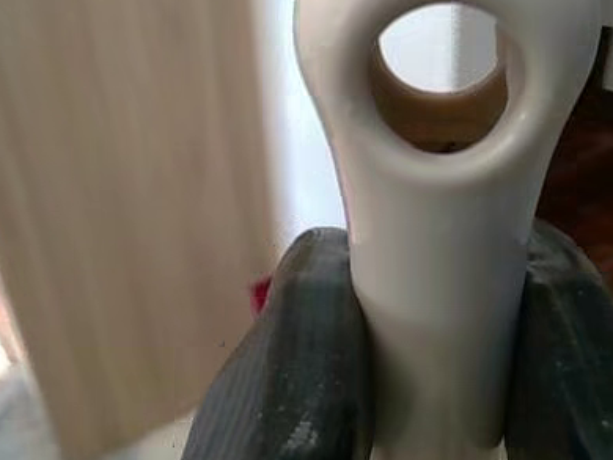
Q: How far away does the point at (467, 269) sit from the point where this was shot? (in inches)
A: 2.6 in from the camera.
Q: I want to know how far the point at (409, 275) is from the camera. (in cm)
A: The camera is 6.7 cm from the point at (409, 275).
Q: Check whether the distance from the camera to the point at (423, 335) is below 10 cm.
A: yes
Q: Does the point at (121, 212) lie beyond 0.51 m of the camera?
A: yes
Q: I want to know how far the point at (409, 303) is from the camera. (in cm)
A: Its depth is about 6.8 cm.
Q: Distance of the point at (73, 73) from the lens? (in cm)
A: It's about 91.4 cm away.
